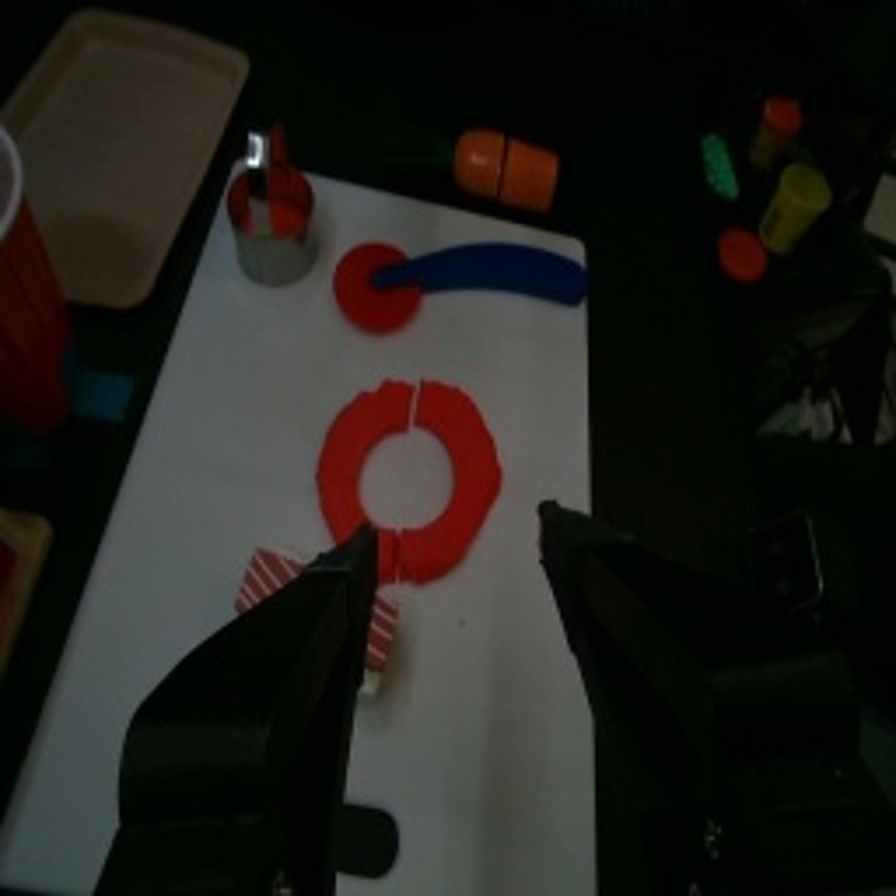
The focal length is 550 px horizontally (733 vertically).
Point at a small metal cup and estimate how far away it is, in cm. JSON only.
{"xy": [274, 239], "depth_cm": 30.7}
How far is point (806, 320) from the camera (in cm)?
36.8
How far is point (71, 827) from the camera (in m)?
0.224
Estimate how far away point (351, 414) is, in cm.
30.5
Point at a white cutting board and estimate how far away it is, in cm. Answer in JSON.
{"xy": [477, 736], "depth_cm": 25.5}
